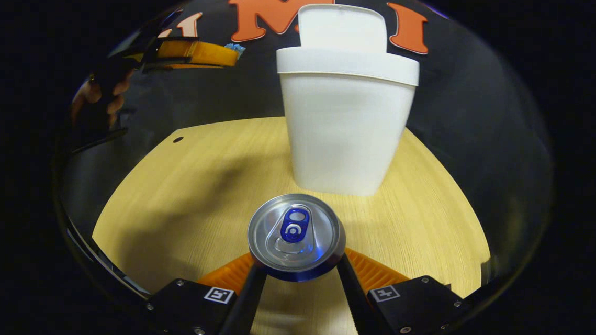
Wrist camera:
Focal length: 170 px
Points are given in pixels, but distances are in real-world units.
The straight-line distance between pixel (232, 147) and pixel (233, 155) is 0.054 m.
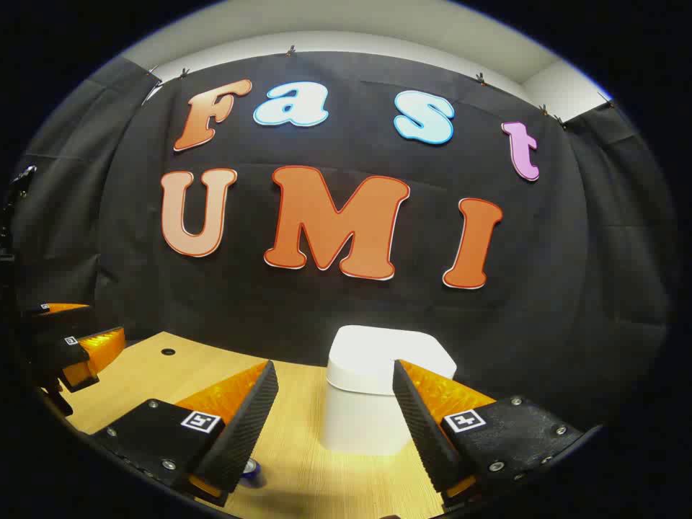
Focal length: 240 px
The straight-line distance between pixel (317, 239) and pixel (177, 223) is 0.446 m.
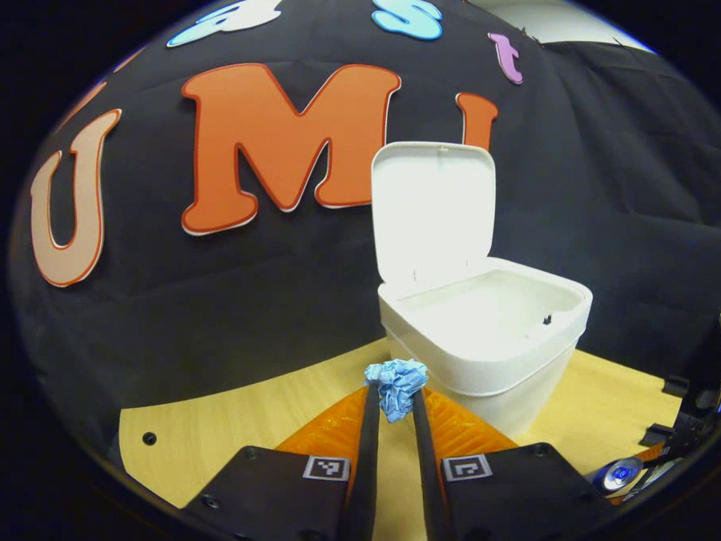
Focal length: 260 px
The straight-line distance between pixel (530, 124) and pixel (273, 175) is 0.778 m.
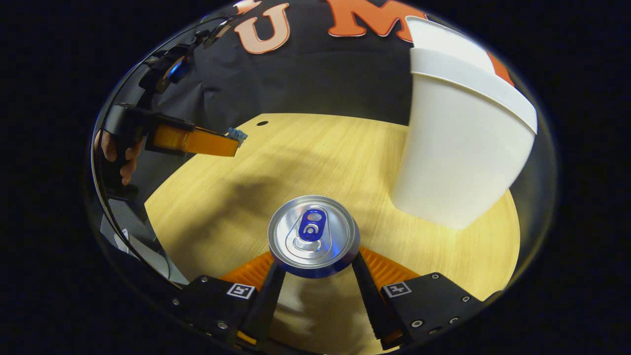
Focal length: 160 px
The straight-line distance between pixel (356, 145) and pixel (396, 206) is 0.210 m.
